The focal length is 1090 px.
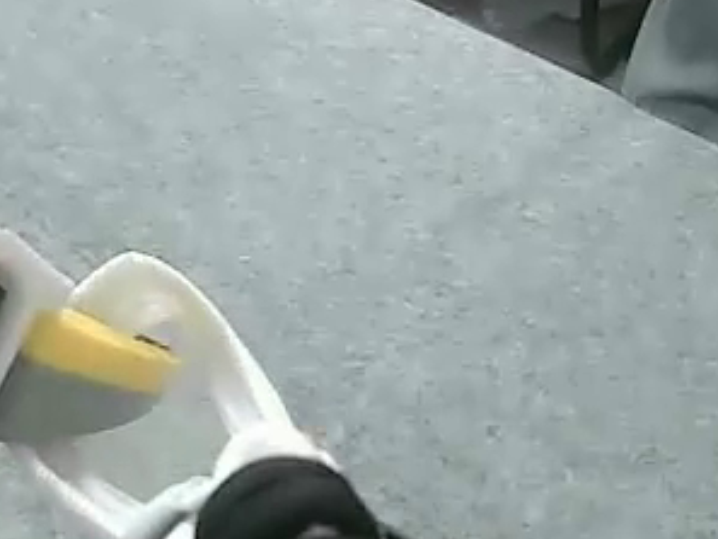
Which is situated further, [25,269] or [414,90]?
[414,90]

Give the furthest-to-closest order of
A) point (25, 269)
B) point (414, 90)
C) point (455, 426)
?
point (414, 90) → point (455, 426) → point (25, 269)

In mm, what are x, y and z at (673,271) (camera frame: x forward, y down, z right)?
(548, 1, 157)

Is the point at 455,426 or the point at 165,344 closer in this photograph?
the point at 165,344

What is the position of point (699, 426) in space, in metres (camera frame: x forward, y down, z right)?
(0.471, 0.068, 0.148)

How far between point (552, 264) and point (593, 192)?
0.215ft

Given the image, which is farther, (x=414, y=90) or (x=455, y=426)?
(x=414, y=90)

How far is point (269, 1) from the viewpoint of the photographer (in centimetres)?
76.7

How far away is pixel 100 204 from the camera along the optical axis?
0.60m

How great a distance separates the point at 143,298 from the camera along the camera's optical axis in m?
0.27

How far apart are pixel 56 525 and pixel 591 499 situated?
21.6 cm

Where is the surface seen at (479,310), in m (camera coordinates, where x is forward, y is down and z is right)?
(0.528, 0.020, 0.058)

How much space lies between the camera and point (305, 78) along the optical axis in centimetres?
69.1

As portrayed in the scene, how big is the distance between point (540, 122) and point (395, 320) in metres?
0.19

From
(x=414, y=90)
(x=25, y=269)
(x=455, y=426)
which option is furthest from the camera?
(x=414, y=90)

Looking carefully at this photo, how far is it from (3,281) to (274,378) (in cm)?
26.0

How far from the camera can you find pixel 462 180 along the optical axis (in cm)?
60.9

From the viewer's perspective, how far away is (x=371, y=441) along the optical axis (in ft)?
1.53

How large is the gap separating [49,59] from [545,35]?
1.28 metres

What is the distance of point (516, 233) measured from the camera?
57.3cm

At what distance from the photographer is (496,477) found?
17.75 inches

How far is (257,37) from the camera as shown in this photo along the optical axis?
729mm

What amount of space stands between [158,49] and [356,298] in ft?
0.89
